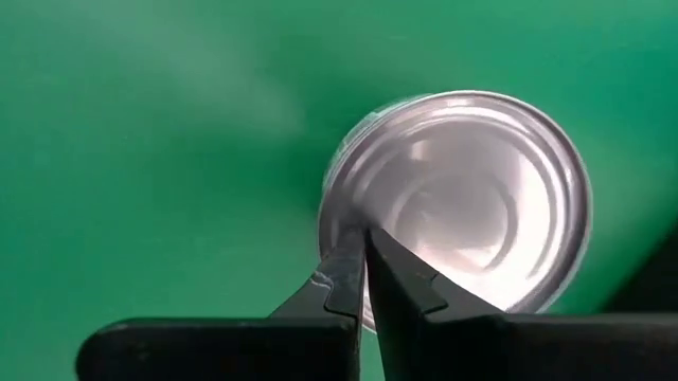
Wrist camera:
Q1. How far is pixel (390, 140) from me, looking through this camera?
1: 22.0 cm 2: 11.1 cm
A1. 2: 11.1 cm

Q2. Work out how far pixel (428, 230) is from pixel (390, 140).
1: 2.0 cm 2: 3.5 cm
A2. 2: 3.5 cm

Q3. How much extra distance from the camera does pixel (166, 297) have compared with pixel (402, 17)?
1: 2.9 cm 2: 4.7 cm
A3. 1: 2.9 cm

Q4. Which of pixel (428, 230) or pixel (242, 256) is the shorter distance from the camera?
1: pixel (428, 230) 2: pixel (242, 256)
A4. 1: pixel (428, 230)

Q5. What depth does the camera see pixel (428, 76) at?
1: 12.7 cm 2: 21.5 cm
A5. 1: 12.7 cm

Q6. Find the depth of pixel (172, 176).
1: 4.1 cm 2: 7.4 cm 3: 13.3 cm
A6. 3: 13.3 cm

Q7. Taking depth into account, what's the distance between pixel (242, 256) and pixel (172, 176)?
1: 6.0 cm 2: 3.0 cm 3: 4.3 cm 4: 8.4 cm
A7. 3: 4.3 cm

